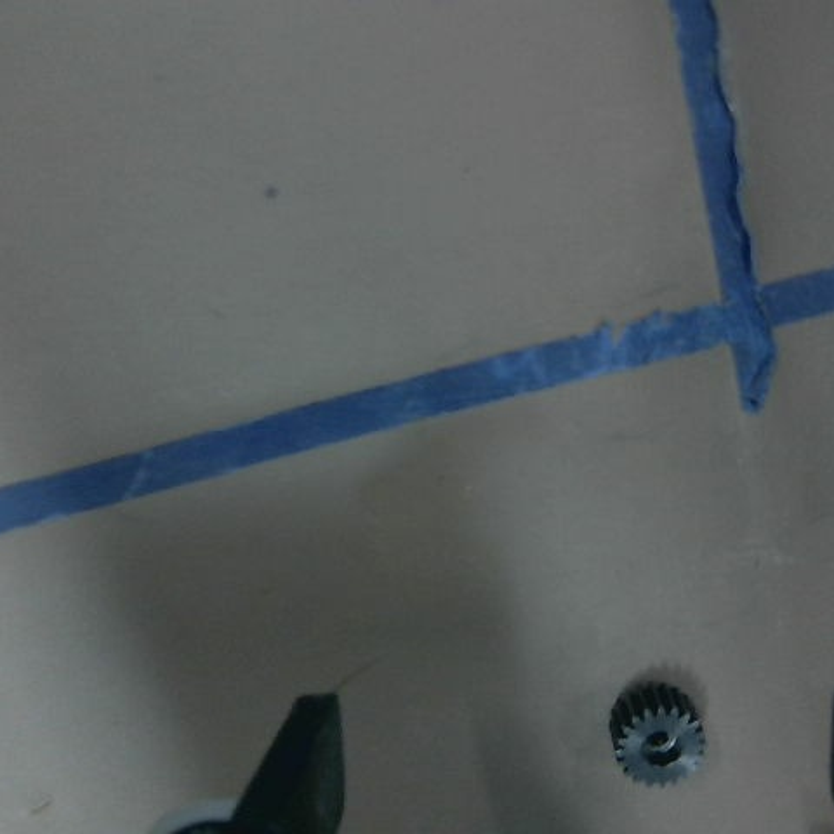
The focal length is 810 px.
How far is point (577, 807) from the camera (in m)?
0.20
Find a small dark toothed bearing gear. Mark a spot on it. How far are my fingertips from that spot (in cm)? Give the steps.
Where the fingertips would meet: at (581, 709), depth ≈ 16.0 cm
Small dark toothed bearing gear: at (659, 742), depth ≈ 19.5 cm
Forward = object depth − fingertip depth = 19.5 − 16.0 = 3.5 cm
Right of the fingertips ≈ 2.2 cm
Down from the fingertips ≈ 2.1 cm
Distance = √(forward² + right² + down²) = √(3.5² + 2.2² + 2.1²) = 4.6 cm
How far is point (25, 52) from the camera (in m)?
0.16
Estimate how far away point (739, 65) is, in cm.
16.8
